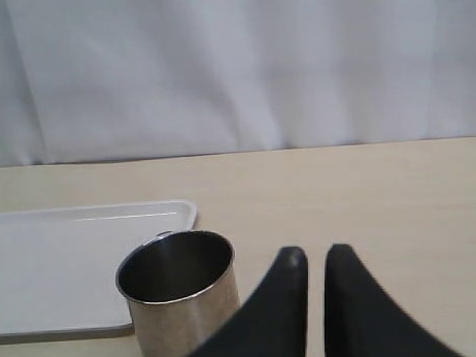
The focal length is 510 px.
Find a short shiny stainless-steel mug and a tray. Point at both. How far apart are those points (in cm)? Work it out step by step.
Short shiny stainless-steel mug: pixel (177, 280), depth ≈ 40.9 cm
Tray: pixel (44, 266), depth ≈ 51.3 cm
Offset across the image ≈ 15.7 cm
Depth offset = 51.3 − 40.9 = 10.4 cm
Straight-line distance = √(offset across the image² + depth offset²) = √(15.7² + 10.4²) = 18.8 cm
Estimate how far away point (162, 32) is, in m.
0.655
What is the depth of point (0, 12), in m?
0.654
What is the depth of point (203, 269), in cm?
40.3
